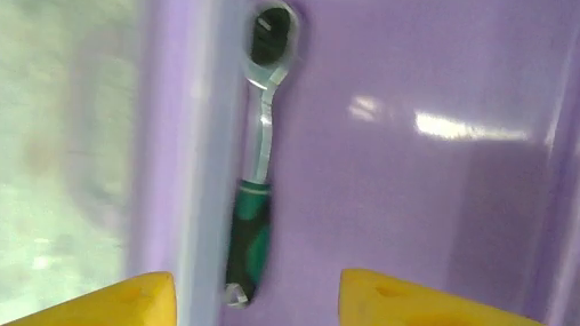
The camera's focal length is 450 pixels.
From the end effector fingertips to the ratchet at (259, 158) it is 13cm.
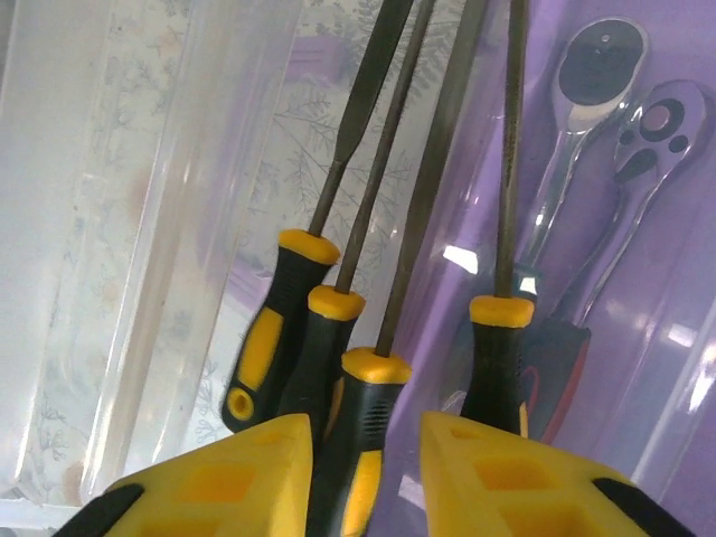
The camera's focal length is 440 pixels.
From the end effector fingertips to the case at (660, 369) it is 12cm.
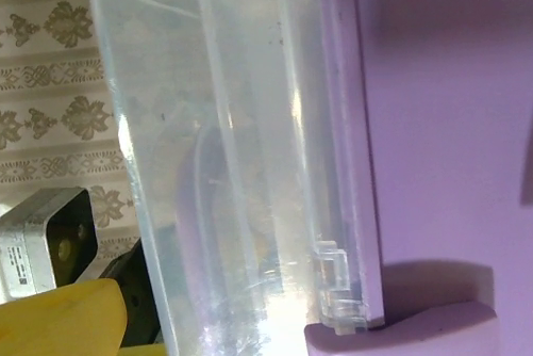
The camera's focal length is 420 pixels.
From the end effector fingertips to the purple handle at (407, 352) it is 2cm.
